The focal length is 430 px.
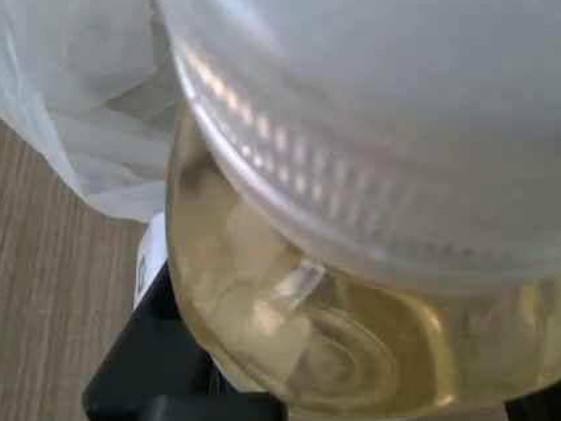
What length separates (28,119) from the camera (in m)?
0.224

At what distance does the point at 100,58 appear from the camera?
0.258m

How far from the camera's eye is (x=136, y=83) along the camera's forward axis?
269 millimetres

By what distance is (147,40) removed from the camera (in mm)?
270

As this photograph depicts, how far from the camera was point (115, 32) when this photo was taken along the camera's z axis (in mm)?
260

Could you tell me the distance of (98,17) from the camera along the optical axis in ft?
0.830
